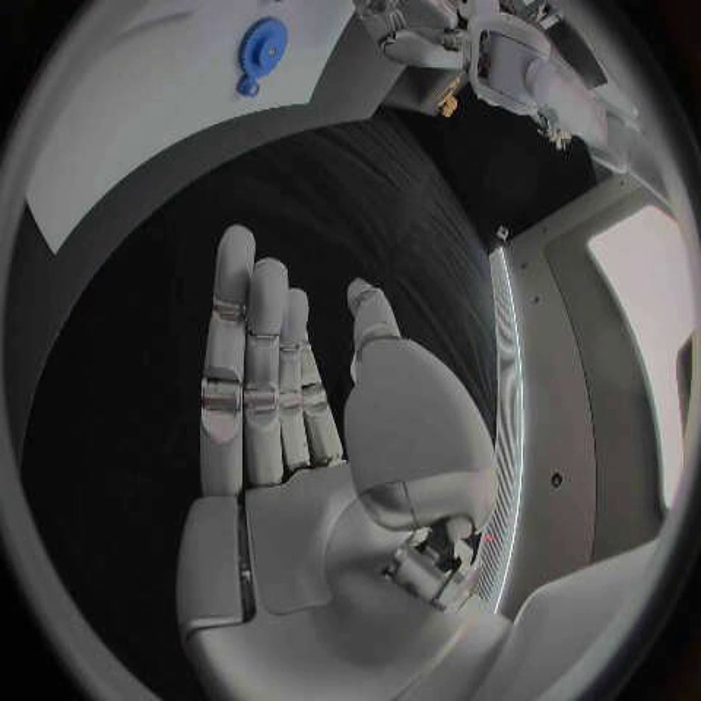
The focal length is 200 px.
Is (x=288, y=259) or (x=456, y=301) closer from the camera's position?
(x=288, y=259)

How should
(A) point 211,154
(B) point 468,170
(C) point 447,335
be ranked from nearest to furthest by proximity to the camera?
(A) point 211,154
(C) point 447,335
(B) point 468,170

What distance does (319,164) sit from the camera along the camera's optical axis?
2.549 feet

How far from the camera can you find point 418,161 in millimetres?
1402

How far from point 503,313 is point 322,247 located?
75.33 inches

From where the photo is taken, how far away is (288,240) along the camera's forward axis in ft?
2.061

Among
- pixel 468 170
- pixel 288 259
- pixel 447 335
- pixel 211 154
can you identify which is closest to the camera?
pixel 211 154

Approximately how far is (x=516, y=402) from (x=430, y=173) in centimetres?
182.3

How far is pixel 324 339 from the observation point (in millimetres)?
639

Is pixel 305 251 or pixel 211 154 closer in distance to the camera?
pixel 211 154

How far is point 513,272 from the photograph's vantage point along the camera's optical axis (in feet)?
5.457

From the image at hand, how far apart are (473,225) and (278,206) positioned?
2.418 metres

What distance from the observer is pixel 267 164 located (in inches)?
24.82

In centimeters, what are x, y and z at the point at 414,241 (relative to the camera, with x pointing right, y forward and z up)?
(40.5, 104.5, 50.5)

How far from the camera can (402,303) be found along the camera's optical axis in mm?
885

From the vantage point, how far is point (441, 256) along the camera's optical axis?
1.207 m

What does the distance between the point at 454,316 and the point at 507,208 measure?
162.7 cm

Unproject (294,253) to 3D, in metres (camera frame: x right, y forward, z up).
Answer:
(-0.173, 0.633, 0.265)

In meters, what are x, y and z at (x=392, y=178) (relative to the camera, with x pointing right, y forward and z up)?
(0.309, 1.081, 0.893)

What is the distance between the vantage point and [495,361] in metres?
1.434

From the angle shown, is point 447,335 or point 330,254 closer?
point 330,254

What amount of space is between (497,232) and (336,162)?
7.270ft

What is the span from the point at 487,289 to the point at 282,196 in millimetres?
1959
